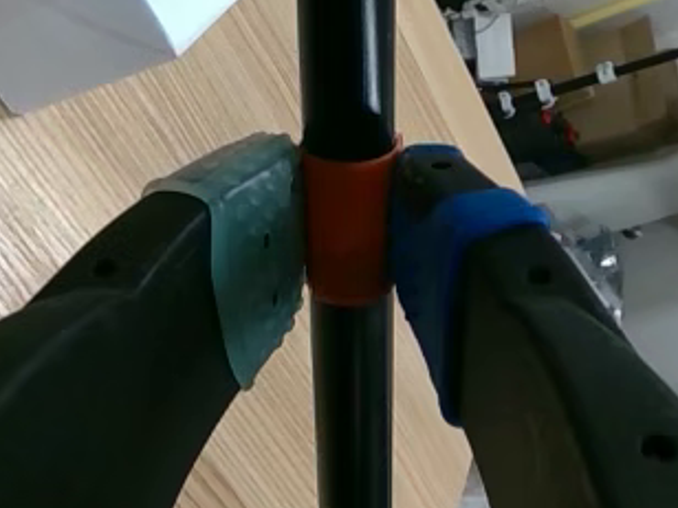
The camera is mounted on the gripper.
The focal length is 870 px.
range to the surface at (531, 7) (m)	2.30
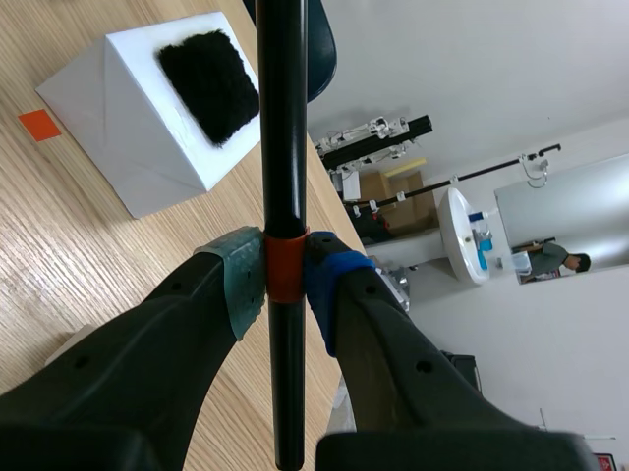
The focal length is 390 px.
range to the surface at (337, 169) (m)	2.18
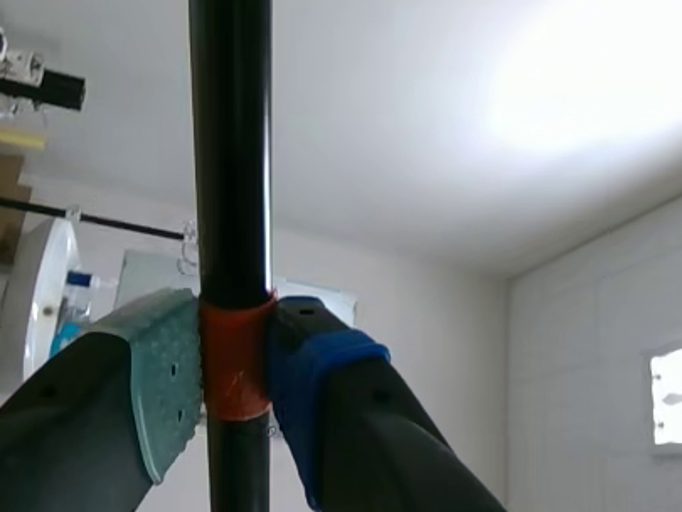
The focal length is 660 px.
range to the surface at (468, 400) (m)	2.84
